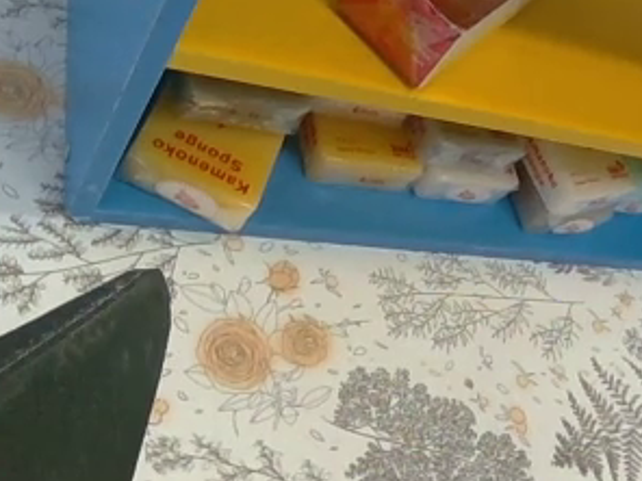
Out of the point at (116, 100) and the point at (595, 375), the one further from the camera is the point at (595, 375).
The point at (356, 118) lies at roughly 502 mm from the camera.
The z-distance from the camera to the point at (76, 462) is 120 mm.
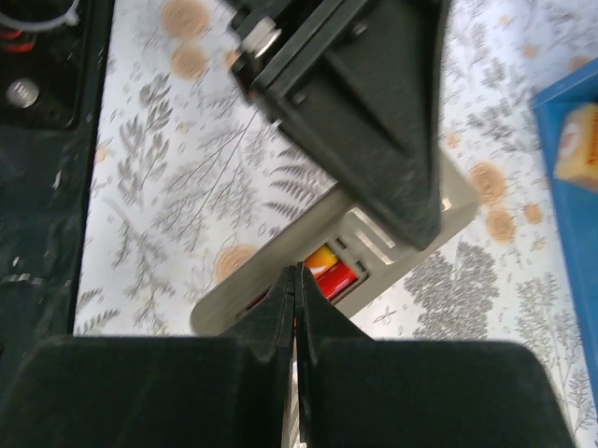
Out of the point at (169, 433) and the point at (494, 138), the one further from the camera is the point at (494, 138).
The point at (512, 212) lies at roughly 339 mm from the camera.
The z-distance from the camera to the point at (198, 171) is 287 mm.
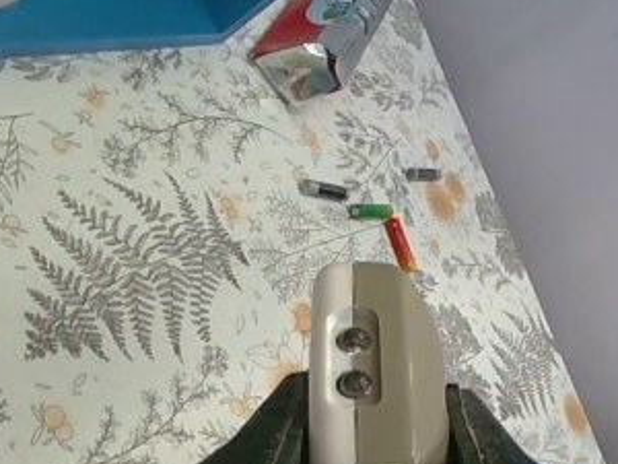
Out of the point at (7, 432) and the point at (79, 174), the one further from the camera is the point at (79, 174).
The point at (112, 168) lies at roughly 436 mm from the camera.
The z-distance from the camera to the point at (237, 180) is 506 mm.
